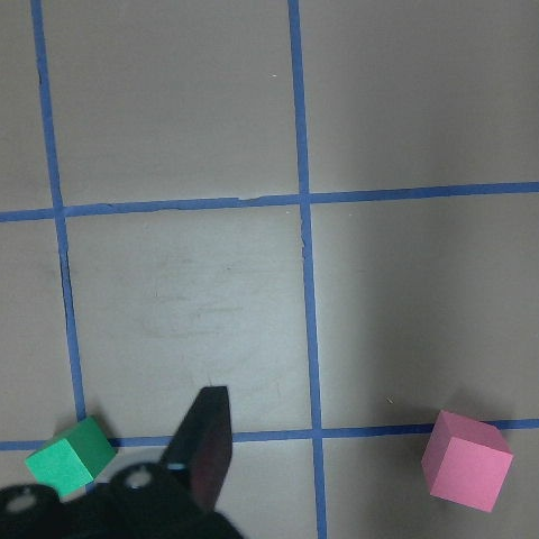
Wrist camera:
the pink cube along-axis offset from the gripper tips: 279 millimetres
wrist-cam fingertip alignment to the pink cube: Right 89 millimetres, down 192 millimetres
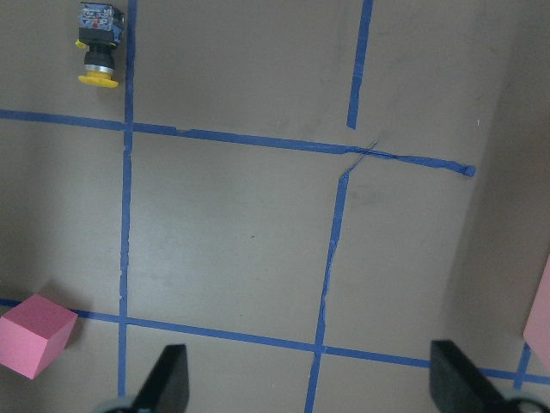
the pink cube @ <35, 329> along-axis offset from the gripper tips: 273 millimetres
